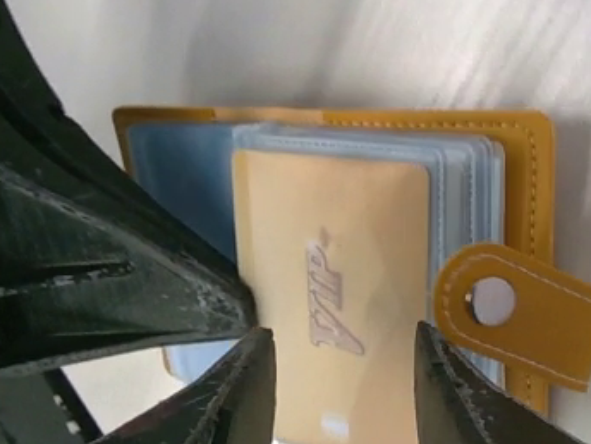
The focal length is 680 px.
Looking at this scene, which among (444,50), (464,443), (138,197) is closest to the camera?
(464,443)

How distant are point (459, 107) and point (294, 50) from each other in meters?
0.063

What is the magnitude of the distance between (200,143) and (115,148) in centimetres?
10.7

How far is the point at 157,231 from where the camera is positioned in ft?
0.605

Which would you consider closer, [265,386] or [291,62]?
[265,386]

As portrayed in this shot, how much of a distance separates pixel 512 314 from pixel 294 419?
7.6cm

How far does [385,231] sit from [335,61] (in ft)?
0.207

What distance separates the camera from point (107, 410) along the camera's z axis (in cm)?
31.8

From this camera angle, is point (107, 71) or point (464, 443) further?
point (107, 71)

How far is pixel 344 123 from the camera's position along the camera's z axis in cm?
17.5

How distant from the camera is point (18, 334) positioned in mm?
198

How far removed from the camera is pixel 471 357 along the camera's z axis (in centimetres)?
14.5

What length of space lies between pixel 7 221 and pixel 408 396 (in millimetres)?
115

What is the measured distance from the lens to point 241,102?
0.228 m

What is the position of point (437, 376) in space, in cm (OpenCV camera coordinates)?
(2.4, 2.6, 11.1)

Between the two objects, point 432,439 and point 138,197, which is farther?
point 138,197

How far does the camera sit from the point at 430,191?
14.9 cm

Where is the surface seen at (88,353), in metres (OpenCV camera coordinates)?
(-0.057, 0.037, 0.191)

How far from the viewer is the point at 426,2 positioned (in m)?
0.172

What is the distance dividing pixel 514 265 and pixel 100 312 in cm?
11.4

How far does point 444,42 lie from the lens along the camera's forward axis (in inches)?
6.65

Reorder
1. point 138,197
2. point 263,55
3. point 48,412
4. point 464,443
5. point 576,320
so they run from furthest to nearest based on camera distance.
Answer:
point 48,412 > point 263,55 > point 138,197 > point 576,320 > point 464,443

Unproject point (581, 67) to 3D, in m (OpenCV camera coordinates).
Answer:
(0.063, -0.034, 0.143)
